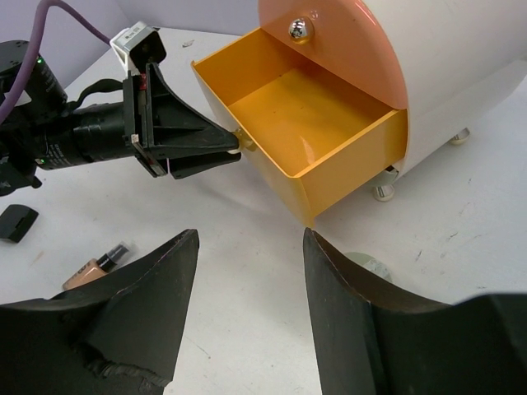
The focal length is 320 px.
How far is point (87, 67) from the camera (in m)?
0.879
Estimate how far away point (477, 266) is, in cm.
33.0
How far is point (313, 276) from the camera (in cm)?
12.5
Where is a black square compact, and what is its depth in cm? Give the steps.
Location: (16, 223)
Opposite edges: (3, 239), (25, 206)
Span in pixels = sqrt((25 - 3)^2 + (239 - 206)^2) = 40 px
Actual span ≈ 6.4 cm
Depth = focal length * actual span / span in pixels = 320 * 6.4 / 40 = 51.2 cm
